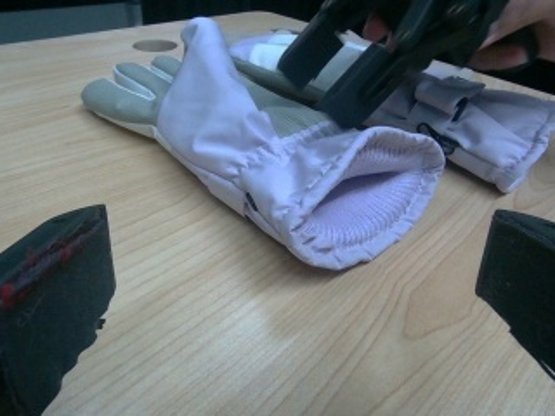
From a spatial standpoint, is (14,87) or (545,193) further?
(14,87)

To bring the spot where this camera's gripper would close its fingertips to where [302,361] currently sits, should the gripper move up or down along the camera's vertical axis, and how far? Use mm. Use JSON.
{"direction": "down", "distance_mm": 48}

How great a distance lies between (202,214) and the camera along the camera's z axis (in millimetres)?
197

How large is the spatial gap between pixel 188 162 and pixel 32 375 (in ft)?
0.52

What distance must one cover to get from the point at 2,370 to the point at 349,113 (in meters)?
0.17

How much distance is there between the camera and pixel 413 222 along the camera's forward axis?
203 mm

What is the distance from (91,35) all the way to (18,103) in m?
0.20

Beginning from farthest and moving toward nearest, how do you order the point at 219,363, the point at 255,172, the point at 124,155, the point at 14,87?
the point at 14,87, the point at 124,155, the point at 255,172, the point at 219,363

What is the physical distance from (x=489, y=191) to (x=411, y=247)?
85 millimetres

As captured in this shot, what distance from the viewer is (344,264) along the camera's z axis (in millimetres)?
169

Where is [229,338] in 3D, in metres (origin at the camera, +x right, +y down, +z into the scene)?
(-0.018, 0.049, 0.141)

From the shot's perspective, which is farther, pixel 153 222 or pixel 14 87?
pixel 14 87

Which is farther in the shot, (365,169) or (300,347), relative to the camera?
(365,169)

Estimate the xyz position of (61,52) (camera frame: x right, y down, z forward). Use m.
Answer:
(-0.226, -0.162, 0.380)

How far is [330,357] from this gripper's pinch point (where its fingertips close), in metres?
0.06

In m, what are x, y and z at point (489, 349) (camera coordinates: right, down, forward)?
(0.082, 0.055, 0.149)

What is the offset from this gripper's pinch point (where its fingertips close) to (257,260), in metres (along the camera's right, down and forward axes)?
(-0.014, 0.017, 0.061)

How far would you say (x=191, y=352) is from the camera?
135mm

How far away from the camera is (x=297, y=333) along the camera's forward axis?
146 mm

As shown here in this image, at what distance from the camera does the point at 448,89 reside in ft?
0.79

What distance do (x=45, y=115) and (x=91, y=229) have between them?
9.75 inches

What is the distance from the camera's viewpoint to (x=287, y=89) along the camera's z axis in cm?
28.5

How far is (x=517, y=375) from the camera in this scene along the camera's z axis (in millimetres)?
142

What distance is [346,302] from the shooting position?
161mm

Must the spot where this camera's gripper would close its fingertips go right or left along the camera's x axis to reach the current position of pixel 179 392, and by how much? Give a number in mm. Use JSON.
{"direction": "left", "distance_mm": 37}

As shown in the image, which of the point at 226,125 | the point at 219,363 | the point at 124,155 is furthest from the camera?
the point at 124,155

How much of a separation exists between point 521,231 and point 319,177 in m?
0.09
